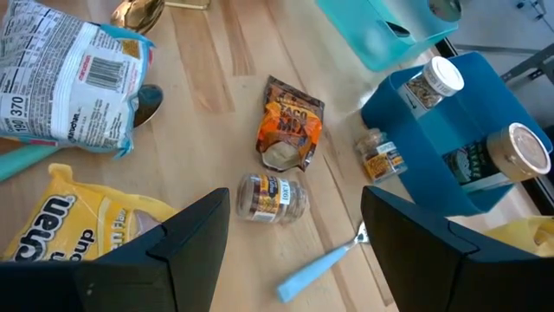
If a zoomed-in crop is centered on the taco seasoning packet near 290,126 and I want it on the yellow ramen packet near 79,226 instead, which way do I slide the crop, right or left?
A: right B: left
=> B
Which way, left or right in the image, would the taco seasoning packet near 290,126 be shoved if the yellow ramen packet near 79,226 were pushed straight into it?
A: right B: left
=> A
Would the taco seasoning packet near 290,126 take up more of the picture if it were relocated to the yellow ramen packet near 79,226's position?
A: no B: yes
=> B
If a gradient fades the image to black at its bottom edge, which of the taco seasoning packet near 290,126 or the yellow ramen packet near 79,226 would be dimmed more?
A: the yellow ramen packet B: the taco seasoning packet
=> A
